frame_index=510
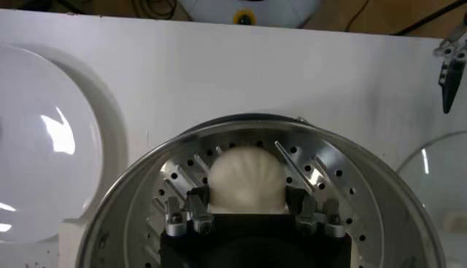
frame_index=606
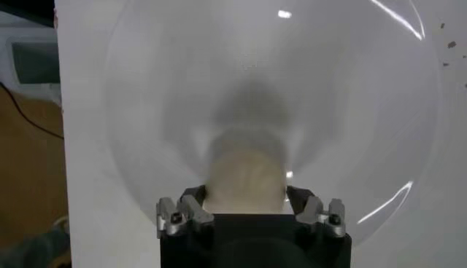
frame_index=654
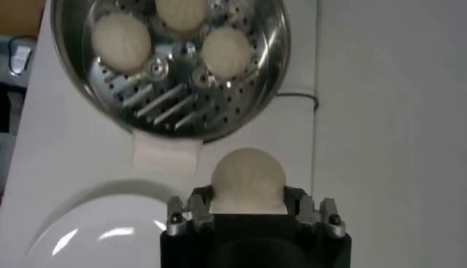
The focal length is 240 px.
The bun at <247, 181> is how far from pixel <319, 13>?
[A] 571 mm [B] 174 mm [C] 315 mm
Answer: [A] 571 mm
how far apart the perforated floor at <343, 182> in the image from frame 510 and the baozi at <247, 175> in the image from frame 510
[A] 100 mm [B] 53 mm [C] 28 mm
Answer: [A] 100 mm
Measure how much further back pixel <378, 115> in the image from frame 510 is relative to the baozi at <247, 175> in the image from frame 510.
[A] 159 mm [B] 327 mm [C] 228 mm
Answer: [A] 159 mm
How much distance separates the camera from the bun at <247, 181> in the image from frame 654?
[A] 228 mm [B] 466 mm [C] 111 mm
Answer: [A] 228 mm
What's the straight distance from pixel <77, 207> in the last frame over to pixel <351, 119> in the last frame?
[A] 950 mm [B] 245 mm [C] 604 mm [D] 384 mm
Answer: [C] 604 mm
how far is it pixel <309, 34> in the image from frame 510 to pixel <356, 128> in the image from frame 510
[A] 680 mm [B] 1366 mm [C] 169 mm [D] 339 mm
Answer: [C] 169 mm
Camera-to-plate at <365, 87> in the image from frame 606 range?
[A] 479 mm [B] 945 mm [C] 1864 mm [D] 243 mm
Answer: [D] 243 mm
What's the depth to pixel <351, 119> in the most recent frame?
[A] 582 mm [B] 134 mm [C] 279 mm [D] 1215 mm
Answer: [A] 582 mm
